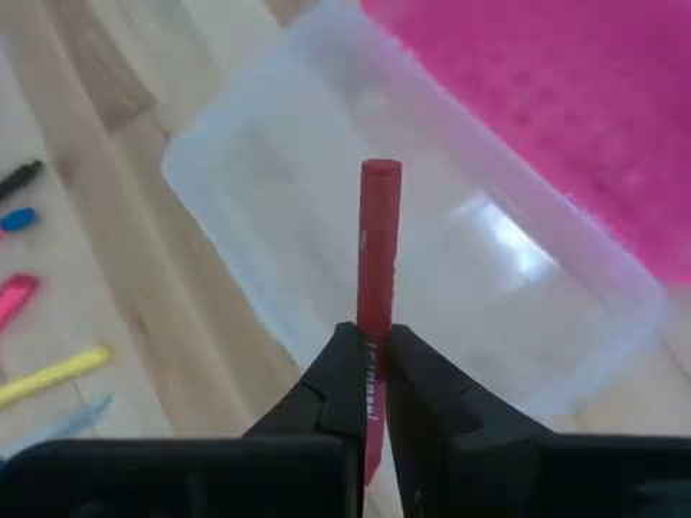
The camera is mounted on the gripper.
Relative to the camera, the red pen located at (375, 252) sits at a depth of nine centimetres.
A string stretched from the red pen located at (375, 252) to the point at (616, 307) would measure sixteen centimetres.
Between the point at (575, 376) and the point at (405, 134), the one closer to the camera is the point at (575, 376).
The 3D distance between the point at (405, 134) and the point at (244, 190) comes to ten centimetres.
The point at (66, 163) has a depth from the camera of thirty centimetres.
The point at (244, 190) has a depth from the camera of twenty-seven centimetres.
